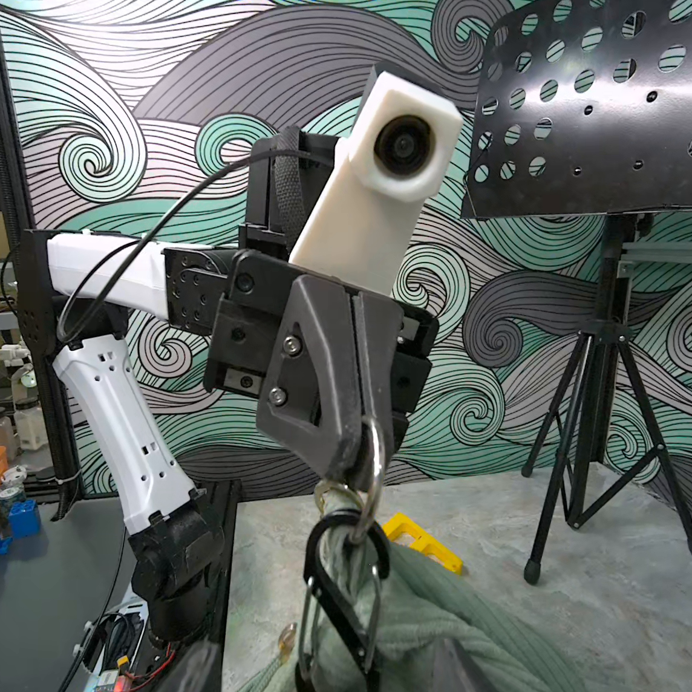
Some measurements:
1. Distance, please: fingertips to the black clip. Answer in m. Digits only.
0.031
